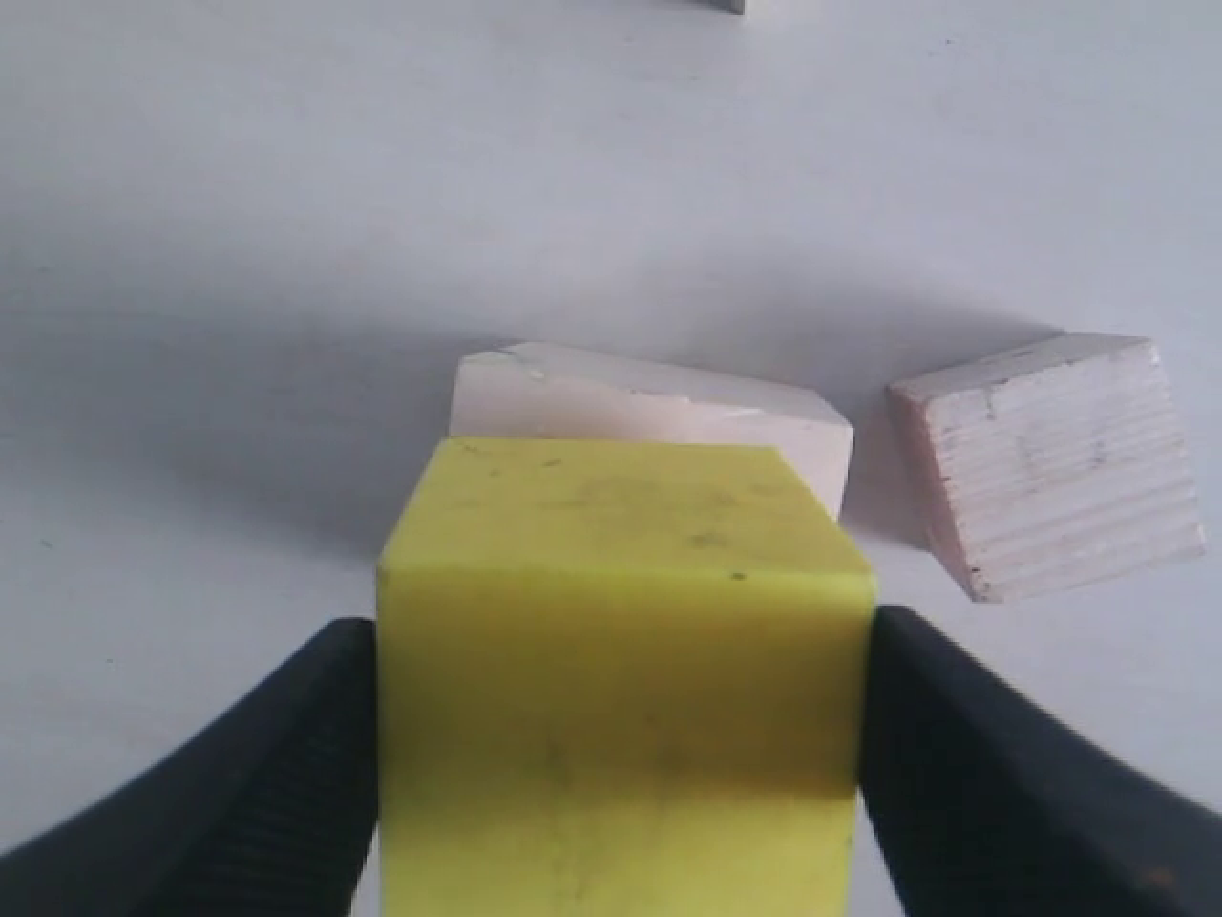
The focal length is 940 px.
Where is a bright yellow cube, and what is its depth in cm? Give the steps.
Position in the image: (623, 574)
Opposite edges: (379, 676), (863, 676)
Apparent size = 863 - 379 = 484 px
True size ≈ 5.5 cm
Depth = focal length * true size / apparent size = 940 * 5.5 / 484 = 10.7 cm
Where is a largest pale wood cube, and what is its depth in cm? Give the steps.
Position in the image: (652, 425)
Opposite edges: (457, 376), (848, 458)
Apparent size = sqrt((848 - 457)^2 + (458 - 376)^2) = 400 px
True size ≈ 7.9 cm
Depth = focal length * true size / apparent size = 940 * 7.9 / 400 = 18.6 cm
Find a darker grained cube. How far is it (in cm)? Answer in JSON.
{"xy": [1049, 465], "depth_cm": 20.8}
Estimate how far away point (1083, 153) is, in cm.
24.5
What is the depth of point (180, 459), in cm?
28.7
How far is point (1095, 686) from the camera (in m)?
0.262
